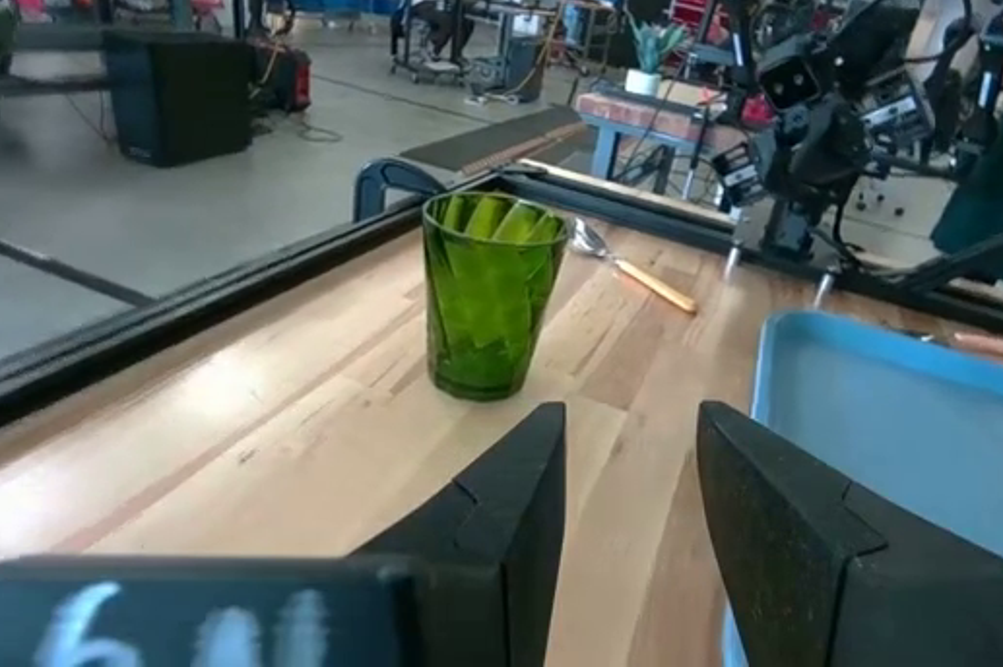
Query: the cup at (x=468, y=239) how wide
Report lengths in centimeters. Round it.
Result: 7cm.
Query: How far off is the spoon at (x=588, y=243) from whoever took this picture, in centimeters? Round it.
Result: 68cm.
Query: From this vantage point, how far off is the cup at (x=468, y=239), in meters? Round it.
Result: 0.35m.
